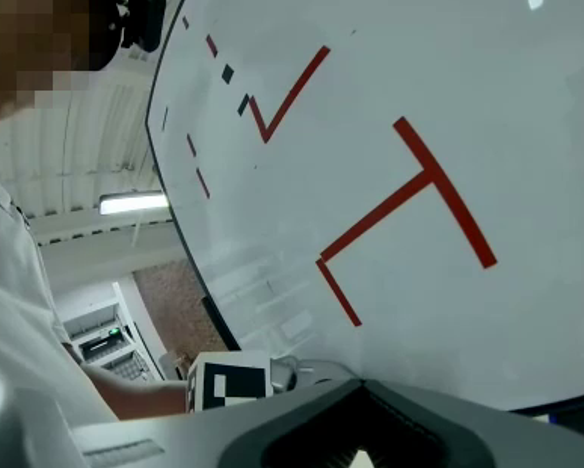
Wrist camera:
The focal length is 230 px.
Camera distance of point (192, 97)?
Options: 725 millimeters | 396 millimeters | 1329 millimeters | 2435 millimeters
396 millimeters

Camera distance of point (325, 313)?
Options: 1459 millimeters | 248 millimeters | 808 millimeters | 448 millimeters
248 millimeters

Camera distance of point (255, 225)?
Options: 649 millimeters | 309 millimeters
309 millimeters

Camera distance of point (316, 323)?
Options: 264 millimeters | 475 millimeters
264 millimeters

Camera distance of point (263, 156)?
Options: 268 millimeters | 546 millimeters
268 millimeters

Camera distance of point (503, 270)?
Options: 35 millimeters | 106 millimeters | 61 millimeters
106 millimeters

